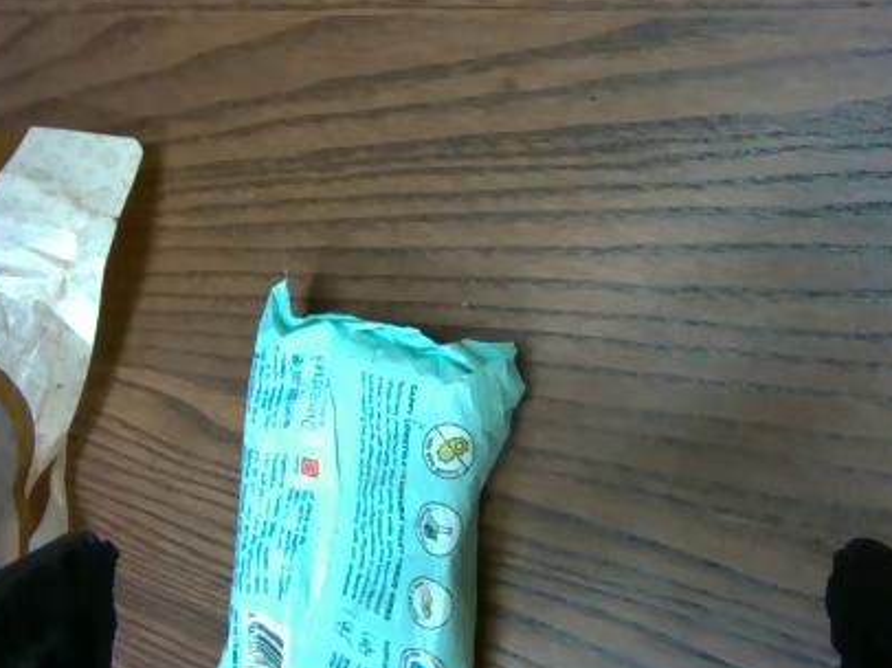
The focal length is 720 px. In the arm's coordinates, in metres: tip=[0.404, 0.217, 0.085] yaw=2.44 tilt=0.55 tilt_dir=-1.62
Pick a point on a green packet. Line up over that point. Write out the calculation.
Green packet: at (376, 425)
Where the gripper would land: (616, 451)
Error right in the image ≈ -0.054 m
Error up in the image ≈ 0.007 m
Image right, in the arm's axes = (cos(yaw), sin(yaw)) = (cos(2.44), sin(2.44)) = (-0.764, 0.645)
Image up, in the arm's axes = (-sin(yaw), cos(yaw)) = (-0.645, -0.764)
Move = error right × image right + error up × image up = -0.054 × (-0.764, 0.645) + 0.007 × (-0.645, -0.764) = (0.037, -0.040) m
Target = tip + move = (0.404, 0.217) + (0.037, -0.040) = (0.441, 0.177) m
Length of the move = √(0.037² + (-0.040)²) = 0.054 m
Already lined up (within 0.02 m)? 0.054 ≥ 0.02, so no
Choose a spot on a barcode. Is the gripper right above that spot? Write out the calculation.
Barcode: at (264, 642)
Where the gripper would land: (616, 451)
Error right in the image ≈ -0.091 m
Error up in the image ≈ -0.056 m
Image right, in the arm's axes = (cos(yaw), sin(yaw)) = (cos(2.44), sin(2.44)) = (-0.764, 0.645)
Image up, in the arm's axes = (-sin(yaw), cos(yaw)) = (-0.645, -0.764)
Move = error right × image right + error up × image up = -0.091 × (-0.764, 0.645) + (-0.056) × (-0.645, -0.764) = (0.106, -0.016) m
Target = tip + move = (0.404, 0.217) + (0.106, -0.016) = (0.510, 0.201) m
Length of the move = √(0.106² + (-0.016)²) = 0.107 m
Lined up (within 0.02 m)? 0.107 ≥ 0.02, so no
